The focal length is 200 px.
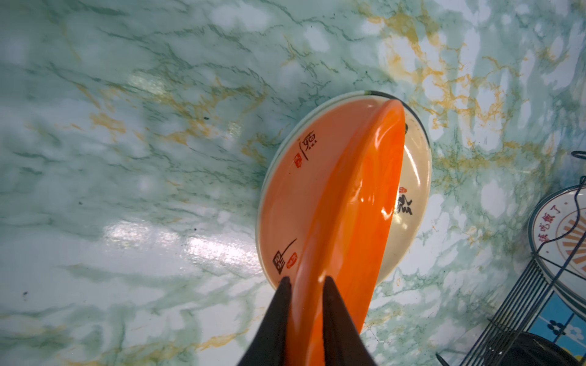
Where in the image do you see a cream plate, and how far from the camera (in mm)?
[412, 165], 171 mm

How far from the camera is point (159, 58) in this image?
0.101 m

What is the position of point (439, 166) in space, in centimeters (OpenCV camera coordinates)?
(14.2, -0.5, 21.3)

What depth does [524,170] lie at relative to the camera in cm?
29.5

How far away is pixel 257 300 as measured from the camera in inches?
6.51

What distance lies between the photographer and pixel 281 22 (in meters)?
0.118

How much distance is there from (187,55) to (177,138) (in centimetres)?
4.1

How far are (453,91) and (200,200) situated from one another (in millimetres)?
231

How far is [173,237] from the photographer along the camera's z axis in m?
0.126

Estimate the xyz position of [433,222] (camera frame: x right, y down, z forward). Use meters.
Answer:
(0.151, 0.054, 0.237)

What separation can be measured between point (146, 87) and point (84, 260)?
0.094 m

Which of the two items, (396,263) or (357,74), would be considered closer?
(357,74)

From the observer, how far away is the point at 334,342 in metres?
0.064

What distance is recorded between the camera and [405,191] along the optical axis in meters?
0.178

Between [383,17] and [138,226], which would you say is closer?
[138,226]

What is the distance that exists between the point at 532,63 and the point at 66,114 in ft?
1.325

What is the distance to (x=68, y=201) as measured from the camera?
0.102 m

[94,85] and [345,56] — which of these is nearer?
[94,85]
